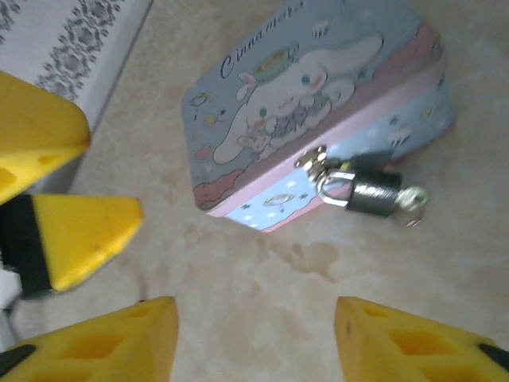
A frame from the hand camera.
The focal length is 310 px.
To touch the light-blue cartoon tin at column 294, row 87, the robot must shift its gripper 1 inch to the right, 2 inches up and 6 inches forward.
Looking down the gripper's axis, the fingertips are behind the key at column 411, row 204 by 4 inches.
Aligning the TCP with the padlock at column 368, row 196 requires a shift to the right.
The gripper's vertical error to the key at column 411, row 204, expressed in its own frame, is 1 inch down.
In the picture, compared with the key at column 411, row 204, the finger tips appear lower.
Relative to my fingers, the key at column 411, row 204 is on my right.
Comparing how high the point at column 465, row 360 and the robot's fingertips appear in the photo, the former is lower.
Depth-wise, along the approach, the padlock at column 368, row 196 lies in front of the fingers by 4 inches.
